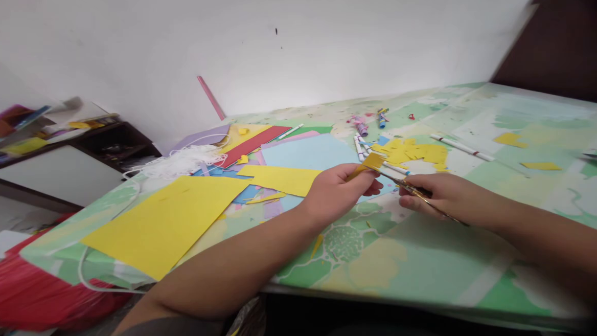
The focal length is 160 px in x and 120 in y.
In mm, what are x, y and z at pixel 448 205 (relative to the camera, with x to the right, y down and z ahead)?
(154, 51, 157)

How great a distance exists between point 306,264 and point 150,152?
1569 mm

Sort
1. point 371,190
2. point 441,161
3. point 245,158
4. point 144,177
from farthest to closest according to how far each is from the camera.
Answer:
point 144,177 → point 245,158 → point 441,161 → point 371,190

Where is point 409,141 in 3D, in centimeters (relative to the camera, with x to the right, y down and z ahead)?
(26.2, -8.5, 36.3)

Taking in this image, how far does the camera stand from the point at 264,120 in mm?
716

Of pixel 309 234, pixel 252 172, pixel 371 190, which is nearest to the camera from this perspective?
pixel 309 234

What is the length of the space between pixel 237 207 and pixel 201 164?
0.235m

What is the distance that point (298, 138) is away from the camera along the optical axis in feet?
1.601

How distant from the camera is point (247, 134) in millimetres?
595

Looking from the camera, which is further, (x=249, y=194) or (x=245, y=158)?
(x=245, y=158)

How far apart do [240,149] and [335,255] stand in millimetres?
433

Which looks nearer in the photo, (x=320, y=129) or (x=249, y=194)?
(x=249, y=194)

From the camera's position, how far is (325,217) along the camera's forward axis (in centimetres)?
16.2

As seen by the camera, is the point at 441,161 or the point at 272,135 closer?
the point at 441,161

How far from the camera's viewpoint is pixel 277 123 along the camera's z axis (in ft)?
2.153

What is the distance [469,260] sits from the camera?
0.169 metres

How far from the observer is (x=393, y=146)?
35.7 centimetres

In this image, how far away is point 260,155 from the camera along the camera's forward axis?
0.443m

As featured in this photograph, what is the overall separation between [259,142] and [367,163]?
41.1cm

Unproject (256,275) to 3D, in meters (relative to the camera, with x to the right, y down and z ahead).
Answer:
(-0.042, 0.146, 0.171)

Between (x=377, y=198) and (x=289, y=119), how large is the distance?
0.551 m

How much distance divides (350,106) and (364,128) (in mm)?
304

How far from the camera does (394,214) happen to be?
22.9 cm
